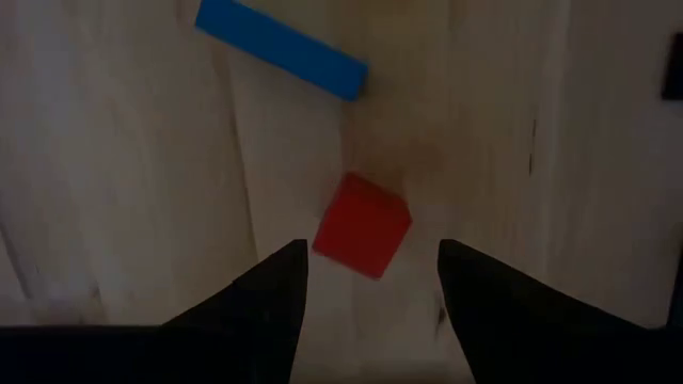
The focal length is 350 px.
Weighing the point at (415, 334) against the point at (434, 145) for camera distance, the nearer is the point at (434, 145).
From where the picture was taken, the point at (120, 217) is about 173 millimetres away.
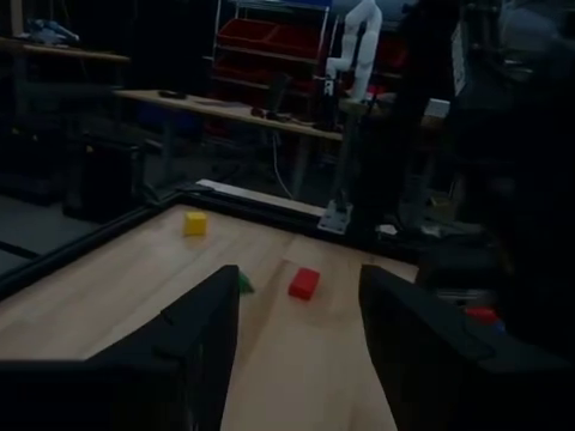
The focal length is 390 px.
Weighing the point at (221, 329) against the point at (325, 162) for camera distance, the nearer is the point at (221, 329).
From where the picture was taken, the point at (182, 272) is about 535 millimetres away.
